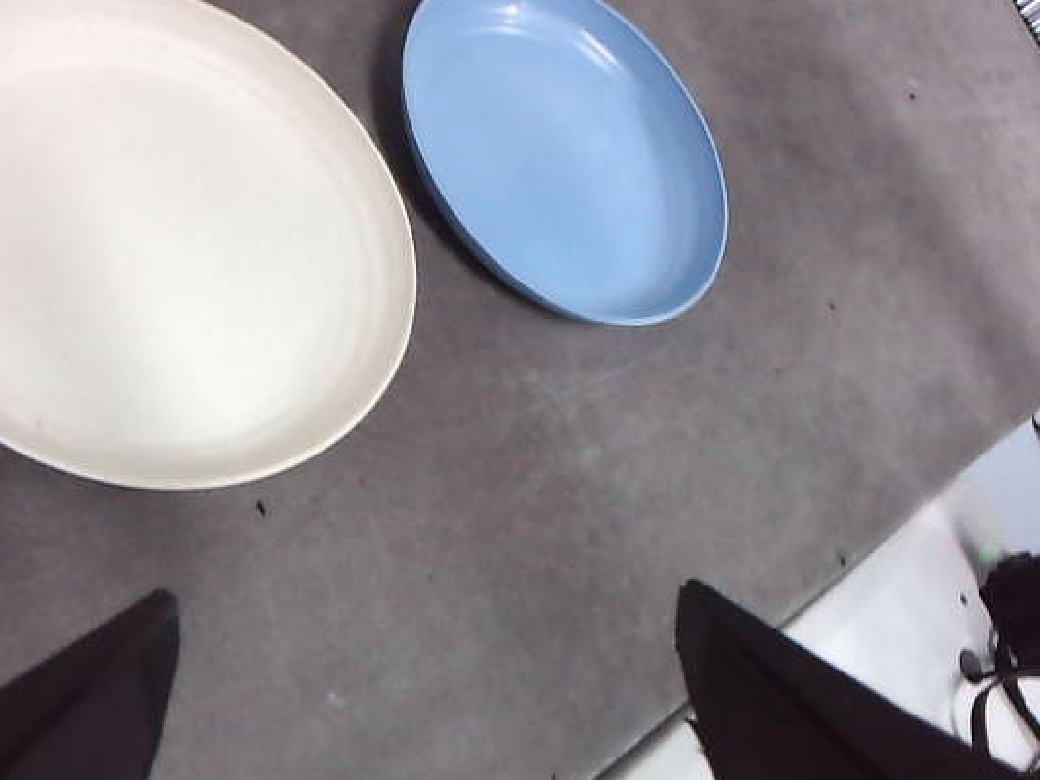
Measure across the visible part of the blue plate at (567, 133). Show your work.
True size ~ 20.1 cm
Edges: (419, 5), (705, 291)
Size in pixels = sqrt((705 - 419)**2 + (291 - 5)**2) = 404 px
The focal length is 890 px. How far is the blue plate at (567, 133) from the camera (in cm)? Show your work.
Depth = focal length * true size / size in pixels = 890 * 20.1 / 404 = 44.3 cm
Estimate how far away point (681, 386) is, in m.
0.463
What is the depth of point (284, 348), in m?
0.353
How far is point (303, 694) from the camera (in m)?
0.315
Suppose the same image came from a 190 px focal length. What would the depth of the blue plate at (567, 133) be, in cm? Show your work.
Depth = focal length * true size / size in pixels = 190 * 20.1 / 404 = 9.5 cm
